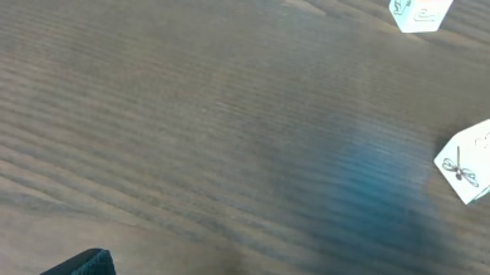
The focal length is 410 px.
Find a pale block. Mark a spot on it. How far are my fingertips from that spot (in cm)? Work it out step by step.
Where the fingertips would meet: at (295, 272), depth ~ 9.5 cm
Pale block: at (420, 3), depth ~ 27.6 cm
Forward = object depth - fingertip depth = 27.6 - 9.5 = 18.1 cm
Right of the fingertips ~ 8.2 cm
Down from the fingertips ~ -11.9 cm
Distance = sqrt(forward**2 + right**2 + down**2) = sqrt(18.1**2 + 8.2**2 + (-11.9)**2) = 23.2 cm
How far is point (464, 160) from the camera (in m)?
0.212
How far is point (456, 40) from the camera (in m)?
0.301
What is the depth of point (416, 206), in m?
0.220
